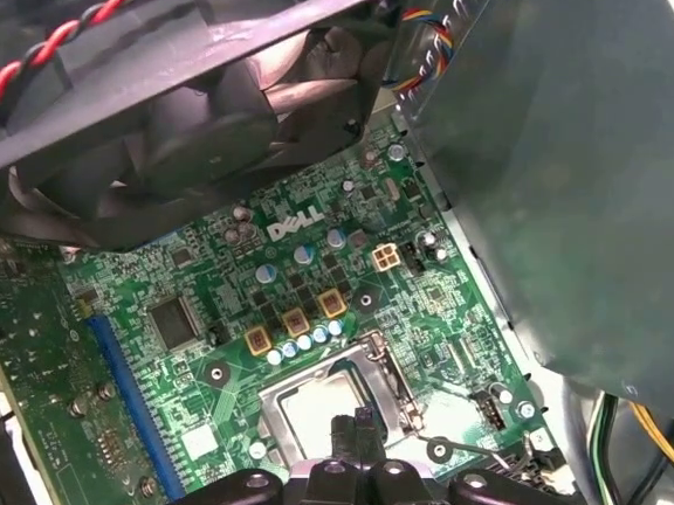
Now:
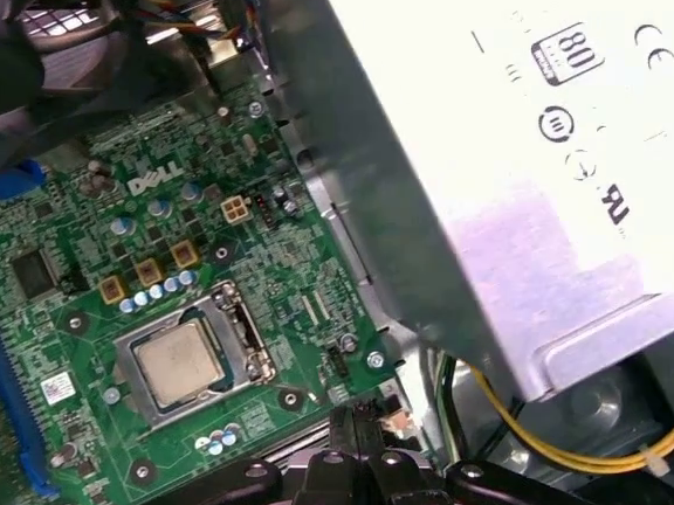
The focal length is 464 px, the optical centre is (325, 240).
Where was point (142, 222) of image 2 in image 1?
[282, 269]
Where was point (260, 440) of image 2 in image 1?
hidden
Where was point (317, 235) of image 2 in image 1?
[462, 281]
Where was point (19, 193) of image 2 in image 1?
[156, 239]
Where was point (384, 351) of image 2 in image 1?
[532, 399]
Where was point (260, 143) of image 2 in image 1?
[402, 186]
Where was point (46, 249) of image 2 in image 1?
[185, 297]
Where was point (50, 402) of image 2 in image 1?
[193, 457]
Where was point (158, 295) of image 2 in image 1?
[307, 346]
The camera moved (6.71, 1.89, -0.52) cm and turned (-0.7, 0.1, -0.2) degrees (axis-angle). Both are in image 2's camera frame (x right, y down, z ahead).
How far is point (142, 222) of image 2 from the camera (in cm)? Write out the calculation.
Match in image 1: (282, 269)
Lens distortion: small
Corrected for the turn = (282, 269) rotated by (0.7, -0.1, 0.2) degrees = (281, 263)
Parallax in x = 281 − 142 = 139 px
Pixels from centre = 281 − 325 = -44 px
Depth = (focal length × move right − pixels from centre × move ahead) / parallax = (464 × 6.71 − (-44) × (-0.52)) / 139 = (3113.44 − 22.88) / 139 = 3090.56 / 139 = 22.2 cm
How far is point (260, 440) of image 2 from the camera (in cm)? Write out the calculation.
Match in image 1: hidden, so can't triangulate
Depth by eye ≈ 21.3 cm
